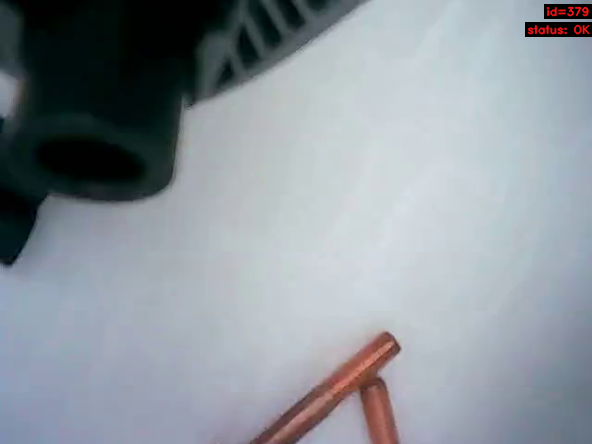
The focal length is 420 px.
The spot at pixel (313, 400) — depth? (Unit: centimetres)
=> Around 23.9 centimetres.
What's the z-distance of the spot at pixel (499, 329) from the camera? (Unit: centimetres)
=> 24.2 centimetres or so.
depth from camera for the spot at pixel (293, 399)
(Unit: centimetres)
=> Close to 24.3 centimetres.
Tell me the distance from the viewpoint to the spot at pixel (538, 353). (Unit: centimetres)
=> Roughly 23.4 centimetres from the viewpoint.
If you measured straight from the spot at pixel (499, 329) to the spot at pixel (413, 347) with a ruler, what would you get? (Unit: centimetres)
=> Straight line: 5.0 centimetres.
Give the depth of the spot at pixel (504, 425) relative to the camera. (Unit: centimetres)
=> I'd say 22.4 centimetres.
